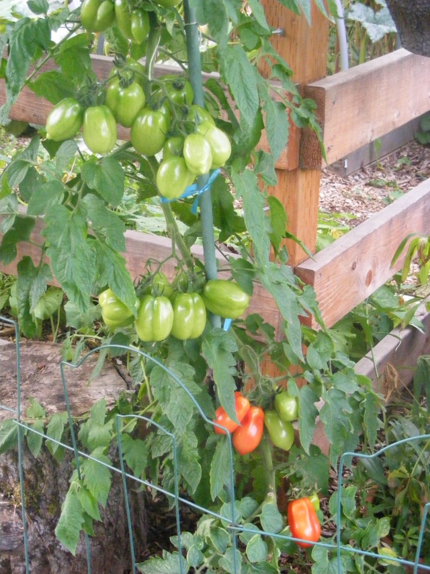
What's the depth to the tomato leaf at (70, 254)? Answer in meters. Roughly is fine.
1.3
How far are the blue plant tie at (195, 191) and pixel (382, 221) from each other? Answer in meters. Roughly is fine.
0.7
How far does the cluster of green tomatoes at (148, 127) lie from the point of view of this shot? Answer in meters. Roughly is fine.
1.4
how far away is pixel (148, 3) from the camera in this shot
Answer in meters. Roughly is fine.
1.4
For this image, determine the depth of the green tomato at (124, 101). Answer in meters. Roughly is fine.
1.4
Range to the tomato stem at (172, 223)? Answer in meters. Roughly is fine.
1.6
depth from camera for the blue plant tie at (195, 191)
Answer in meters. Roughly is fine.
1.5
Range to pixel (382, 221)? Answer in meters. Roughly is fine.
2.1
